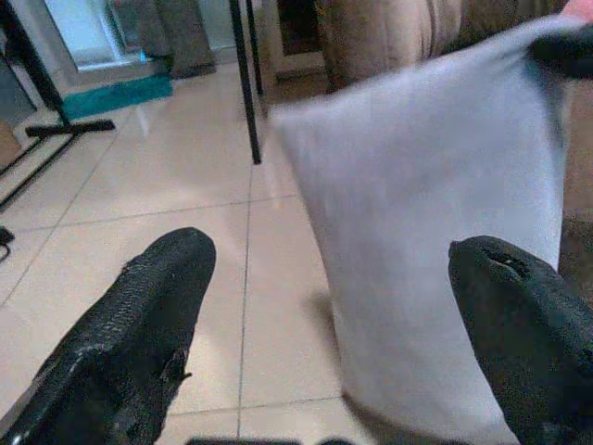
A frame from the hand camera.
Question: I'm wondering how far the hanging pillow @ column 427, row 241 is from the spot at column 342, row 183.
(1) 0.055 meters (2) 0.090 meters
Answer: (2) 0.090 meters

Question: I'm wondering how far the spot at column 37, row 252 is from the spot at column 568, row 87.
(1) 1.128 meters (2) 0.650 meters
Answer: (1) 1.128 meters

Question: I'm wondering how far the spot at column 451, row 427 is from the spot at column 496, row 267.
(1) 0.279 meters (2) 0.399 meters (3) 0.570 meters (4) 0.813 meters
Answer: (2) 0.399 meters

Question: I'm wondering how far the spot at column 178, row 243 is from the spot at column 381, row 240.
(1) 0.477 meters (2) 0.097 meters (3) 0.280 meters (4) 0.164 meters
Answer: (3) 0.280 meters

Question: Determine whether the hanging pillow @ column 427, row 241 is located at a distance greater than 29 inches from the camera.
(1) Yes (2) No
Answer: (2) No

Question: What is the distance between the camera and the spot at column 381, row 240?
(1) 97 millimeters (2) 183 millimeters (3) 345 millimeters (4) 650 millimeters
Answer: (3) 345 millimeters

